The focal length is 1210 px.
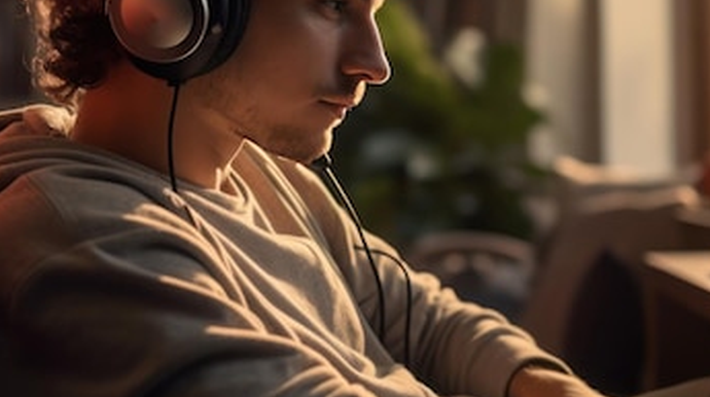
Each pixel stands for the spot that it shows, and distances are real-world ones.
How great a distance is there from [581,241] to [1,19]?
259cm

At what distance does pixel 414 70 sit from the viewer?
334 centimetres

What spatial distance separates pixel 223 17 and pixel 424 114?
2513mm

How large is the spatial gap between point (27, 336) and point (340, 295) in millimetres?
347

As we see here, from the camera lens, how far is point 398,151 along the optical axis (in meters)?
3.31

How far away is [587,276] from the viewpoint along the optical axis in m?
2.06

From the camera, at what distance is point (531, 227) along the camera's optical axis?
10.9 feet

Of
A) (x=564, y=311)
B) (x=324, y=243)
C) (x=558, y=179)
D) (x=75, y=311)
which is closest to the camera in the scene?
(x=75, y=311)

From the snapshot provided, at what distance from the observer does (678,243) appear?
2.01 meters

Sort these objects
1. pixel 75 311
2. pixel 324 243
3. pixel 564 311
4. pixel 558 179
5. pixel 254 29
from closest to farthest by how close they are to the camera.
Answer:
pixel 75 311
pixel 254 29
pixel 324 243
pixel 564 311
pixel 558 179

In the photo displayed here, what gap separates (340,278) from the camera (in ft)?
3.62

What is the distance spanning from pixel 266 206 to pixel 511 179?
230 centimetres

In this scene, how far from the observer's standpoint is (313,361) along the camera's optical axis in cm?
79

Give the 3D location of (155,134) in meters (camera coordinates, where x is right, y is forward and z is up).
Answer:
(-0.16, 0.97, 0.05)

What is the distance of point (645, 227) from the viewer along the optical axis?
207 centimetres

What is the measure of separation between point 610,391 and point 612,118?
1644 millimetres

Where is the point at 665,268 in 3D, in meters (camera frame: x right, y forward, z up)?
(0.39, 1.50, -0.09)

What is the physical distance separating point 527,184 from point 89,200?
2.66 metres

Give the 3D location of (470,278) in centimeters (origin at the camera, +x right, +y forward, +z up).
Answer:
(24, 255, -17)

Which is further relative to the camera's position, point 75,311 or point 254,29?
point 254,29

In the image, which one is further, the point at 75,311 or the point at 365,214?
the point at 365,214

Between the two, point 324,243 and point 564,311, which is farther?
point 564,311

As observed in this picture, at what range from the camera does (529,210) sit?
11.1 ft
